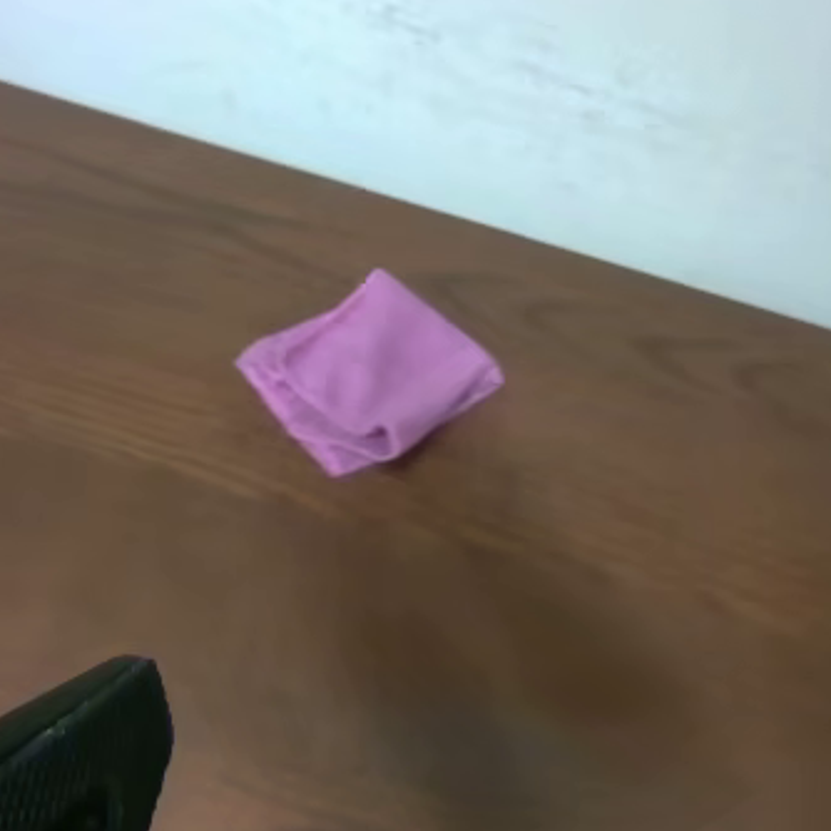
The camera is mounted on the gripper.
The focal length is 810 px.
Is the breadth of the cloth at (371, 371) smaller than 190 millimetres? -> Yes
